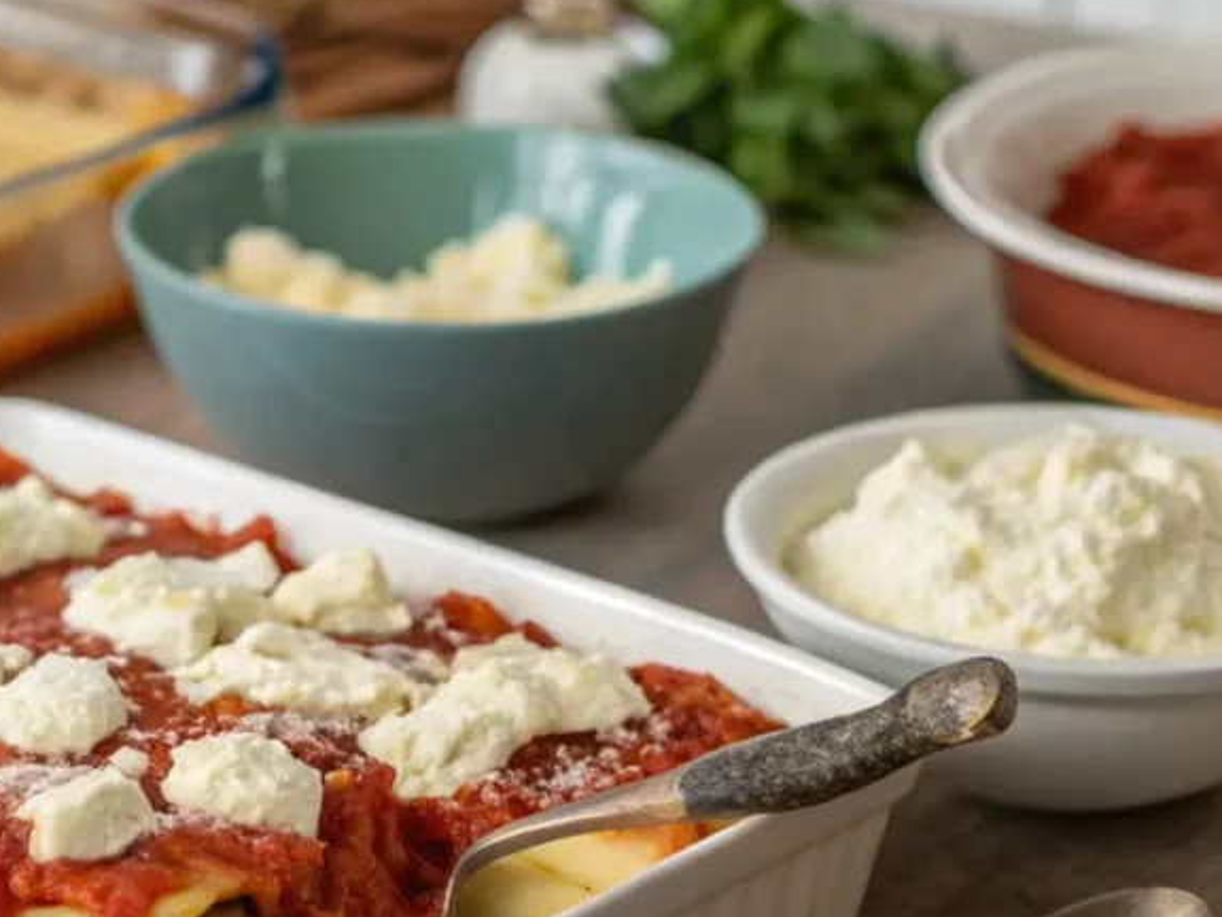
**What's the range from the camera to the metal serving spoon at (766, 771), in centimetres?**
83.1 centimetres.

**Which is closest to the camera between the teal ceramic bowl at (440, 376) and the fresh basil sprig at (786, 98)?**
The teal ceramic bowl.

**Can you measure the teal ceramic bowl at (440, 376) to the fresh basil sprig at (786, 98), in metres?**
0.279 metres.

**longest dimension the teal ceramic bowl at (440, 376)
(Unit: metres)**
0.151 metres.

